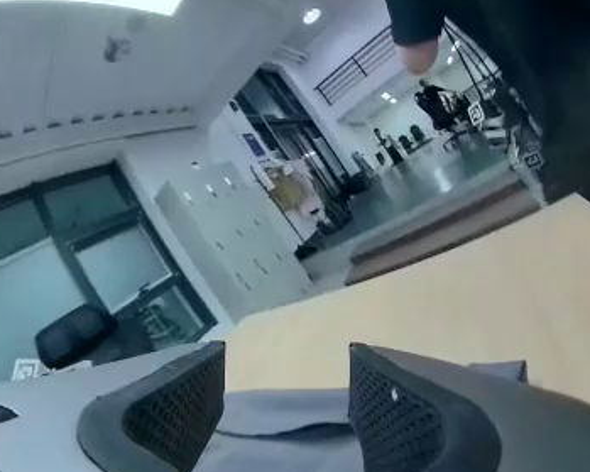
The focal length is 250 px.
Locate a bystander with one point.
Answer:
(575, 61)

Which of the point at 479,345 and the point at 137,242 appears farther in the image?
the point at 137,242

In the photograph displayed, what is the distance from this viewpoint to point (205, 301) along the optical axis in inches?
102.06

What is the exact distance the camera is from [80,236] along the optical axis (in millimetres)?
1947

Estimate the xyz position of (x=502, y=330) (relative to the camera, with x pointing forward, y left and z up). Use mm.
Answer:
(260, -259, -120)

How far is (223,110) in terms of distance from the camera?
3747mm

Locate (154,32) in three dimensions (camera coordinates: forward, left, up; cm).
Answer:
(158.9, 116.0, 168.1)

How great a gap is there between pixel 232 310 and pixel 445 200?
91.59 inches

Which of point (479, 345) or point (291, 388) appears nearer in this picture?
point (479, 345)

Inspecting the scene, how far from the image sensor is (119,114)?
7.263ft

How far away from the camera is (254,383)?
0.504m

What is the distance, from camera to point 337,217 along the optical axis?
12.904 ft

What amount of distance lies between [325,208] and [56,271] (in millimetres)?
3531

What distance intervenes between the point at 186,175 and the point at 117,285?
1265mm

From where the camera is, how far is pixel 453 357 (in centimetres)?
28.1

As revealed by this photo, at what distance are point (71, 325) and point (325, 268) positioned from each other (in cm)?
267.5

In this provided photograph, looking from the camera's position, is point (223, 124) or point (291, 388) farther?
point (223, 124)

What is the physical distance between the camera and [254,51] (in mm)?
2428
